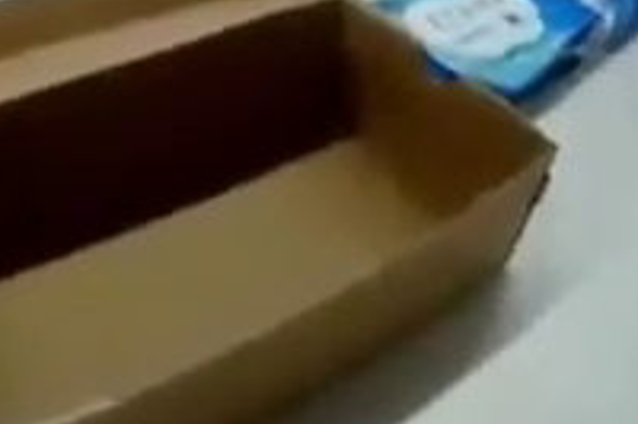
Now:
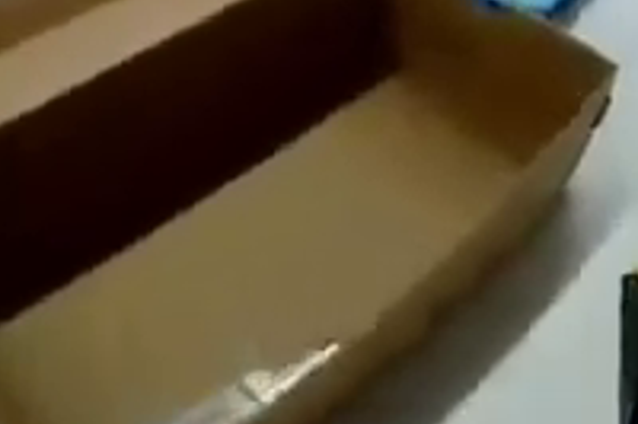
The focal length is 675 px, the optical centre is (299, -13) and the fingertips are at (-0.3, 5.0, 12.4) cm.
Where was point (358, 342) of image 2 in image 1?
[236, 354]
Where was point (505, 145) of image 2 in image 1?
[436, 207]
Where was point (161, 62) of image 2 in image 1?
[116, 88]
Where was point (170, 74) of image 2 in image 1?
[118, 100]
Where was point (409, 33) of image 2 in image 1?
[368, 95]
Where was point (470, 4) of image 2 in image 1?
[424, 72]
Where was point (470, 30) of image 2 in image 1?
[419, 96]
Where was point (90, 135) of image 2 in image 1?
[37, 144]
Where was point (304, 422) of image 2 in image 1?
out of view
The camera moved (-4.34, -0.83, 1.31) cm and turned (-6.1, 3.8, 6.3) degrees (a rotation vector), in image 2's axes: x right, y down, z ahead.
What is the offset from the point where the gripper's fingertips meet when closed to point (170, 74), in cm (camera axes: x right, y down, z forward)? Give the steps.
Match in image 1: (118, 100)
Lens distortion: small
With the camera's turn undone = (118, 100) rotated by (6.1, -3.8, -6.3) degrees = (82, 50)
Shift in x = 82 − 170 = -88 px
Pixels from centre = 82 − 299 = -217 px
Depth = (focal length × move right − pixels from centre × move ahead) / shift = (675 × (-4.34) − (-217) × 1.31) / (-88) = (-2929.5 − (-284.27)) / (-88) = -2645.23 / (-88) = 30.1 cm
Right of the camera ≈ -5.9 cm
Down from the camera ≈ 4.0 cm
Offset = (right, down, depth) − fingertips = (-5.9, 4.0, 30.1) − (-0.3, 5.0, 12.4) = (-5.6, -1.0, 17.7) cm
Between the fingers? no
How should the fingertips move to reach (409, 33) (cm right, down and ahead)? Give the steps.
Match in image 1: (368, 95)
Lens distortion: small
With the camera's turn undone = (368, 95) rotated by (6.1, -3.8, -6.3) degrees = (330, 16)
Shift in x = 330 − 409 = -79 px
Pixels from centre = 330 − 299 = 31 px
Depth = (focal length × move right − pixels from centre × move ahead) / shift = (675 × (-4.34) − 31 × 1.31) / (-79) = (-2929.5 − 40.61) / (-79) = -2970.11 / (-79) = 37.6 cm
Right of the camera = (x − centre x) × depth / focal length = (409 − 299) × 37.6 / 675 = 6.1 cm
Down from the camera = (y − centre y) × depth / focal length = (33 − (-13)) × 37.6 / 675 = 2.6 cm
Offset = (right, down, depth) − fingertips = (6.1, 2.6, 37.6) − (-0.3, 5.0, 12.4) = (6.4, -2.4, 25.2) cm
Between the fingers? no
